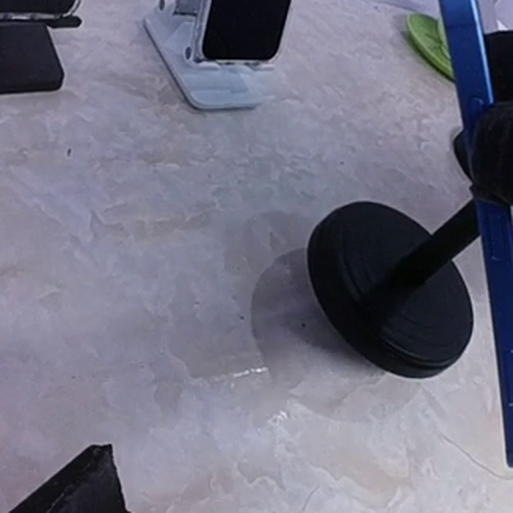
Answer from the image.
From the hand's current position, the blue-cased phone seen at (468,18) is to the right.
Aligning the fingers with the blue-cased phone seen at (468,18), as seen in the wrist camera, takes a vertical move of 7.4cm up.
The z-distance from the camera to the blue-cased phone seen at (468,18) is 10.4cm.
